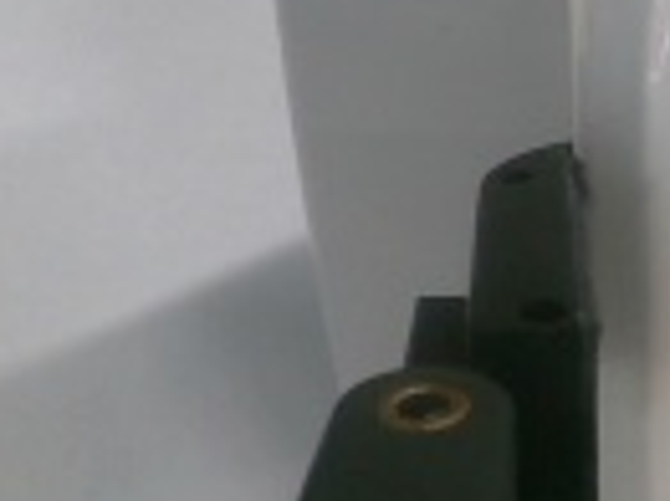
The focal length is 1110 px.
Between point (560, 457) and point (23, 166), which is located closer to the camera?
point (560, 457)

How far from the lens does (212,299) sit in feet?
0.688

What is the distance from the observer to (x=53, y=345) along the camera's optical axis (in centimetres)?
19.3

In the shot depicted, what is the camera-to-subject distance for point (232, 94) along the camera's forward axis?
0.765 ft

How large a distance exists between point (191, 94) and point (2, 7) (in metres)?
0.036

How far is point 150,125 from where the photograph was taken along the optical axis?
0.221 m

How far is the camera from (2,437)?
0.182m

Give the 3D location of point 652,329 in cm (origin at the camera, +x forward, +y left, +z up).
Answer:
(11.1, -3.3, -0.8)

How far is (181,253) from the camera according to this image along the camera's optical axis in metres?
0.211

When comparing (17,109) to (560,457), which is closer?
(560,457)

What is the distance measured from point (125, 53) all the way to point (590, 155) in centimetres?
13.6

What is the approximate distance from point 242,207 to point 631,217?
0.123 meters

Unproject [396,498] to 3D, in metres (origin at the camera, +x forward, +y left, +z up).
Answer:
(0.067, -0.004, -0.015)

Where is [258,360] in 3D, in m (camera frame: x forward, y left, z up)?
(0.207, 0.013, -0.020)

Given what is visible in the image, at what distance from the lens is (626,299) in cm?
11.1

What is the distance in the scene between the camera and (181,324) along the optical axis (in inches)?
8.05

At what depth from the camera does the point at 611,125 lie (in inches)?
4.21

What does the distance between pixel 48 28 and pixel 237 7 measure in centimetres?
4.1

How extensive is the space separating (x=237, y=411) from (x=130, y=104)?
6.3 centimetres

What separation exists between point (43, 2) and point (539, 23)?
0.131m

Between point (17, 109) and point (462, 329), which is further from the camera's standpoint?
point (17, 109)
